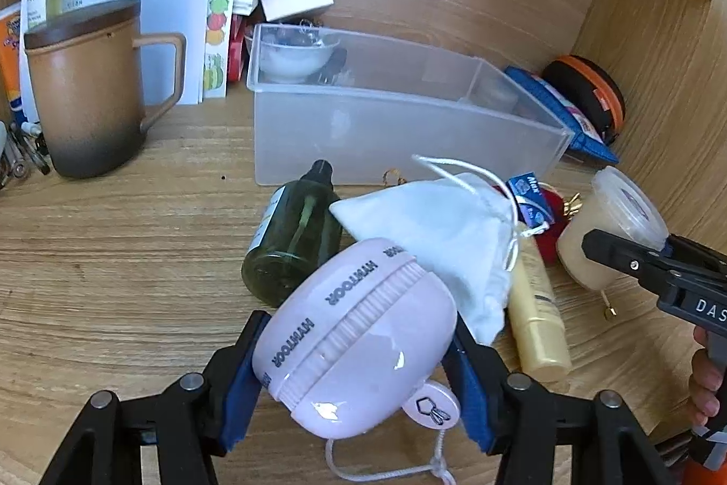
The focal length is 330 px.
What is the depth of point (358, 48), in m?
0.294
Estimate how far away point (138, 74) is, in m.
0.173
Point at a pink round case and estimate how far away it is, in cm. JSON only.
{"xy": [357, 337], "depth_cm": 7.3}
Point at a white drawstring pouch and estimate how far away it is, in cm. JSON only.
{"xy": [443, 235], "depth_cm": 14.1}
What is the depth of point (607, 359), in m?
0.172
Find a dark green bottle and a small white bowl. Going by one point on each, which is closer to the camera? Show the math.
Dark green bottle: pixel (291, 235), depth ~ 13.8 cm
Small white bowl: pixel (291, 57), depth ~ 29.1 cm
Compare the depths: 13.8 < 29.1
Answer: dark green bottle
